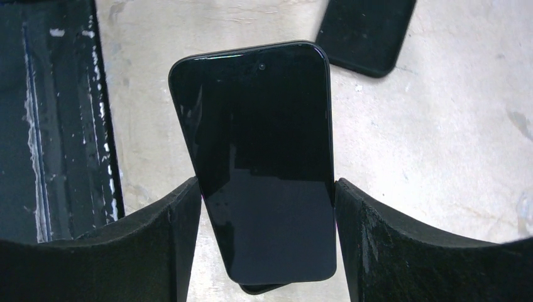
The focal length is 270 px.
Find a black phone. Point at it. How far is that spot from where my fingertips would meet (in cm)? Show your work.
Where the fingertips would meet: pixel (268, 183), depth ≈ 15.0 cm
Black phone: pixel (250, 92), depth ≈ 12.5 cm
Ahead = object depth - fingertip depth = 12.5 - 15.0 = -2.5 cm
Right of the fingertips ≈ -0.8 cm
Down from the fingertips ≈ -4.4 cm
Total distance = √(ahead² + right² + down²) = √((-2.5)² + (-0.8)² + (-4.4)²) = 5.1 cm
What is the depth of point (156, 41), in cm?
25.7
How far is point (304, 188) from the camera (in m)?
0.141
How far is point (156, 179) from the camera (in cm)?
24.7
